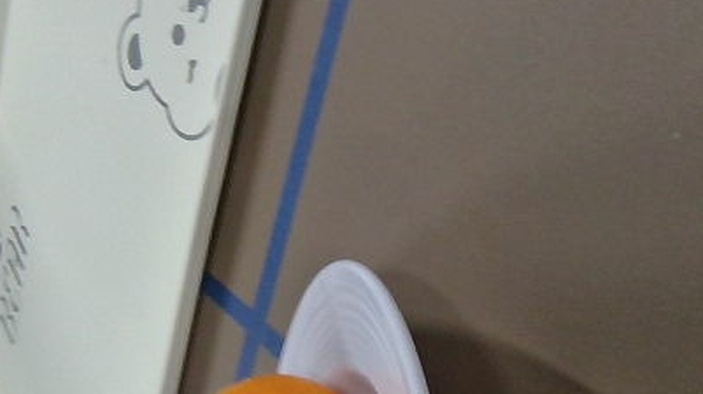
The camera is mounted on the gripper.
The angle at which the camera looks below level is 43°.
